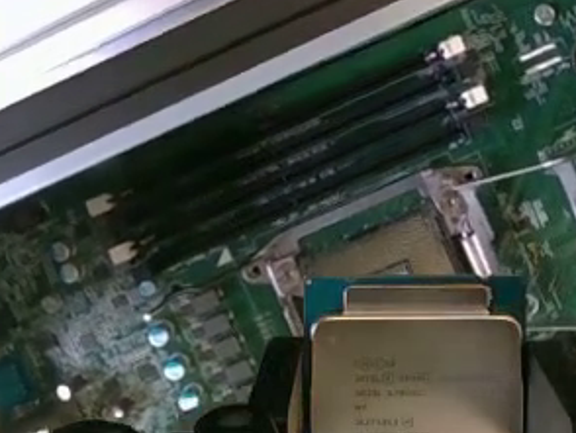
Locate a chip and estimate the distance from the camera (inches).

(x=414, y=396), 6 in

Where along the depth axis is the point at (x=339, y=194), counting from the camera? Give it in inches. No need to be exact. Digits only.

12

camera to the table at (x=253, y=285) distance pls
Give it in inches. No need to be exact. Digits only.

Not in this picture

